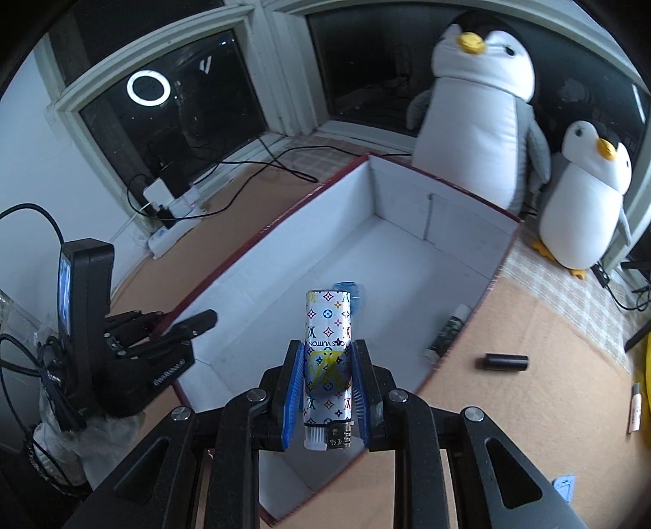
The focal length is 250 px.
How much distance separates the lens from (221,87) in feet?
1.278

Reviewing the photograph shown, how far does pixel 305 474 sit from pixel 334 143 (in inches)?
23.00

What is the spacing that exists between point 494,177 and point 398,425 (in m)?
0.302

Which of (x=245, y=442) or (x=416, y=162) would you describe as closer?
(x=245, y=442)

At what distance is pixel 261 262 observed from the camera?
9.68 inches

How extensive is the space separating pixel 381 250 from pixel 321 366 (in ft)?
0.755

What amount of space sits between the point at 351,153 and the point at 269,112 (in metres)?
0.249

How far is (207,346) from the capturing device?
0.253 metres

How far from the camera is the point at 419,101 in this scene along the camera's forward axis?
27.7cm

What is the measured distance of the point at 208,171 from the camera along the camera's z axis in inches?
19.11

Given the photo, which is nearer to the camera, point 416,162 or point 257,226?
point 416,162

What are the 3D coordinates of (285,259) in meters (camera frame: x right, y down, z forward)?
(-0.046, -0.025, 0.272)

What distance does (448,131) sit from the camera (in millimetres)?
241

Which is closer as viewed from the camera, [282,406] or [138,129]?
[282,406]

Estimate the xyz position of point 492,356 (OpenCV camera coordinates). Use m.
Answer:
(0.166, 0.075, 0.205)

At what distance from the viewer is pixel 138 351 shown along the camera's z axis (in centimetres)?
13.7

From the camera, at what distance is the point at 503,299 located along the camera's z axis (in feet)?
0.806

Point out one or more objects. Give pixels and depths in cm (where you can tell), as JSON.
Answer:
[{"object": "white patterned lighter", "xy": [328, 346], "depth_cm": 11.5}, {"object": "white box", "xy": [285, 252], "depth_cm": 26.5}, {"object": "small white stick", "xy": [636, 411]}, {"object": "black cylinder", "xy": [505, 361], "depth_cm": 19.8}]
